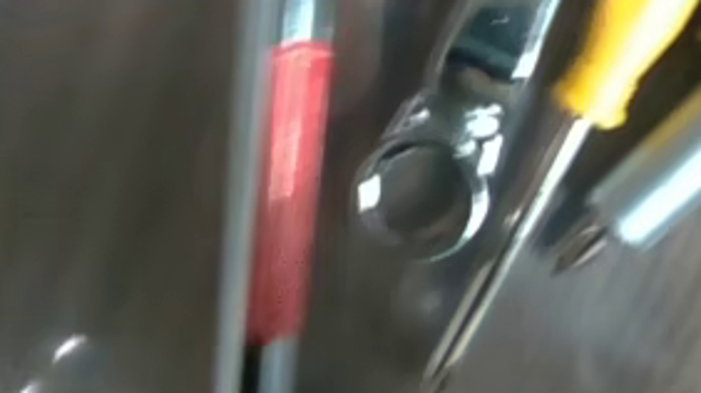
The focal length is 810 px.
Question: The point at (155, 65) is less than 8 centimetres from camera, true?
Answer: No.

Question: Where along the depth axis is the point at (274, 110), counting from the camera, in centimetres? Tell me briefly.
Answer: Estimated at 12.3 centimetres.

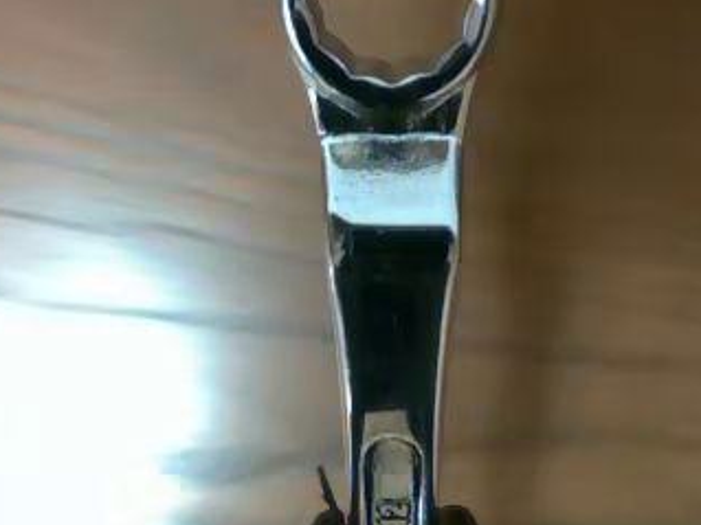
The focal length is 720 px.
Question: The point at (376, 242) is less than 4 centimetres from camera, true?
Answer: No.

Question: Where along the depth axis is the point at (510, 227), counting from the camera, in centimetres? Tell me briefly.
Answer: Estimated at 12.7 centimetres.

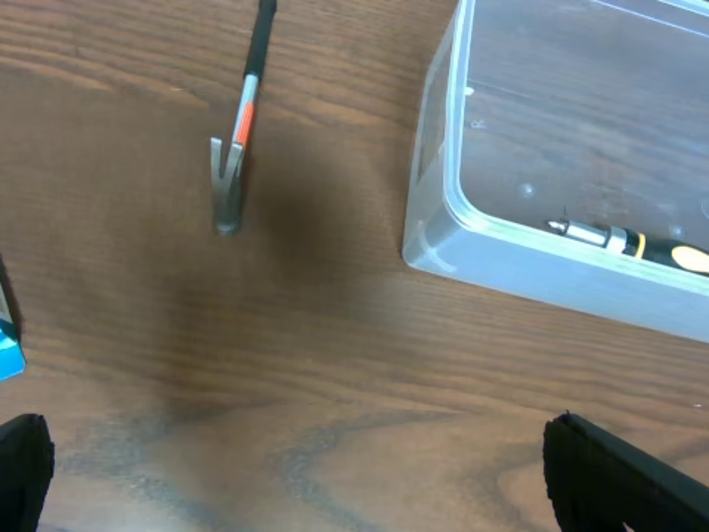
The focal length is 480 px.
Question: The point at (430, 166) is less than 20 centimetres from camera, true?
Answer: No.

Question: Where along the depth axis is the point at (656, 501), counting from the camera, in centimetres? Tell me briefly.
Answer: Estimated at 7.0 centimetres.

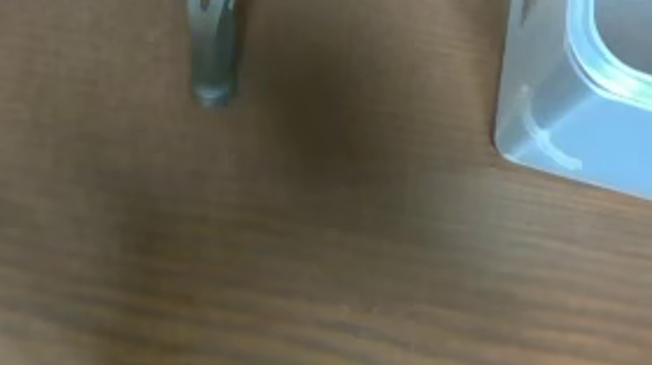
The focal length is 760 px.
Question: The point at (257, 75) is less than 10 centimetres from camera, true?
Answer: No.

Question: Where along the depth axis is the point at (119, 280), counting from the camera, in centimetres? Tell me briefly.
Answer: Estimated at 26.1 centimetres.

